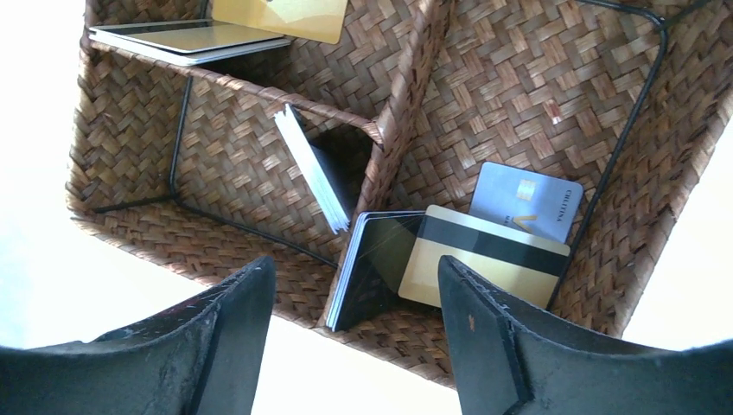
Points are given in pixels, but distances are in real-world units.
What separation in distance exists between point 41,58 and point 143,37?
173mm

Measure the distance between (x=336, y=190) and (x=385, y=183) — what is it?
0.116 ft

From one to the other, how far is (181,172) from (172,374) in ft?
0.72

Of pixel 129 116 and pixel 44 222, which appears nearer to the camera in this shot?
pixel 129 116

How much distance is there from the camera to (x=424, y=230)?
0.716ft

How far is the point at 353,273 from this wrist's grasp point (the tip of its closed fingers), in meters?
0.02

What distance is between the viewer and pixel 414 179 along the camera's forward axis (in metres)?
0.23

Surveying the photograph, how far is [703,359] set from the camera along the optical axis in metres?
0.04

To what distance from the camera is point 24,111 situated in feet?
0.93

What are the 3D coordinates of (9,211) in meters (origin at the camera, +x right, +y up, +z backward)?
(-0.291, -0.001, -0.301)

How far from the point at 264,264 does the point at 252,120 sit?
141mm

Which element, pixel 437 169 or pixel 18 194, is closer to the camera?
pixel 437 169

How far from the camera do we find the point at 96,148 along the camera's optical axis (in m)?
0.20

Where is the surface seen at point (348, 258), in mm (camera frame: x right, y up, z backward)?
(-8, -21, -164)

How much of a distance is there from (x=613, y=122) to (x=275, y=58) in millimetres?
199

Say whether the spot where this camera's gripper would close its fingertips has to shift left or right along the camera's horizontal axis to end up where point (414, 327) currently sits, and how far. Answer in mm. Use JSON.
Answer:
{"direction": "right", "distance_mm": 29}

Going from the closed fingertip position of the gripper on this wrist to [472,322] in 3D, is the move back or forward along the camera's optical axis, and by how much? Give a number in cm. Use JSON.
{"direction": "back", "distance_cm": 4.2}

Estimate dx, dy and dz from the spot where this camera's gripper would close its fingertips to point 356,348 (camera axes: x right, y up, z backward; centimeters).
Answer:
(-0.1, -4.3, -2.3)

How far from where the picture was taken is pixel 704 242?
0.20 metres

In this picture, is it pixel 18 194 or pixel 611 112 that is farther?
pixel 18 194

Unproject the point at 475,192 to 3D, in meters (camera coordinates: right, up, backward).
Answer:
(0.063, 0.010, -0.217)

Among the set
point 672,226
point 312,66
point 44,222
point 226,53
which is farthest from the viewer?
point 44,222

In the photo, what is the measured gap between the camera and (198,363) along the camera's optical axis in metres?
0.08

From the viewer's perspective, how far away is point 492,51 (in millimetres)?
205

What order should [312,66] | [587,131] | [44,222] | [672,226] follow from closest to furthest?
[672,226]
[587,131]
[312,66]
[44,222]

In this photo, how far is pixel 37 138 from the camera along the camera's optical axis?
283 millimetres

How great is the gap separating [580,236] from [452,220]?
0.07m
